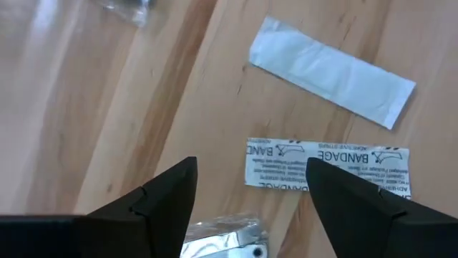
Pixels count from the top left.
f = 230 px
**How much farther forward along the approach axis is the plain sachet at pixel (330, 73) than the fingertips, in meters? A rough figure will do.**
0.04 meters or so.

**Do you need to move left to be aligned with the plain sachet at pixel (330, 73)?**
No

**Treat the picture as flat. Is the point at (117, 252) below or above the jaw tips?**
The point at (117, 252) appears below the jaw tips in the picture.

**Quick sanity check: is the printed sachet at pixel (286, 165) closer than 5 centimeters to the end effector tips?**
Yes

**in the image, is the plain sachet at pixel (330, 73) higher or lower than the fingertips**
The plain sachet at pixel (330, 73) is higher in the image.

